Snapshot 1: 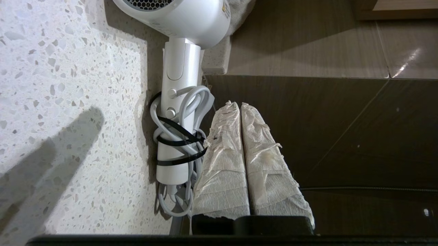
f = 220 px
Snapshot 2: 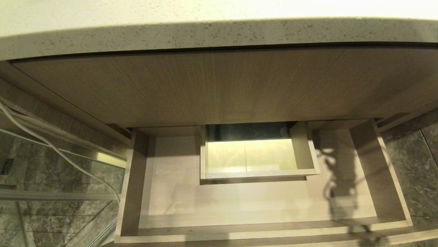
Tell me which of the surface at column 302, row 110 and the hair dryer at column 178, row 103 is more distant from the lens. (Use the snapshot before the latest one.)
the surface at column 302, row 110
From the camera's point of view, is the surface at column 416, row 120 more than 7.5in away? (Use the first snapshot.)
yes
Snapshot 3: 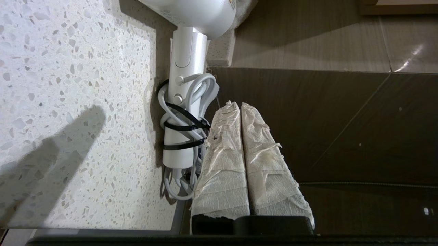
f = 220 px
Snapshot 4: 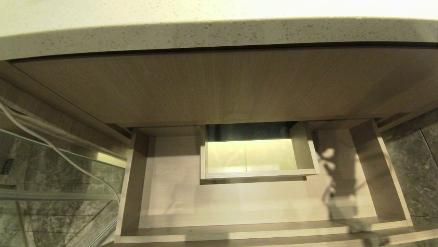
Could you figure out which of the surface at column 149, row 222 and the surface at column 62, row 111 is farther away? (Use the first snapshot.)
the surface at column 149, row 222
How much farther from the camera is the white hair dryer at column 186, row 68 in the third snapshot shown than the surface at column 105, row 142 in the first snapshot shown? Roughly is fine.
2in
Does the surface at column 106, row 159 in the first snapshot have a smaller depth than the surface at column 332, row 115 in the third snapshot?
yes
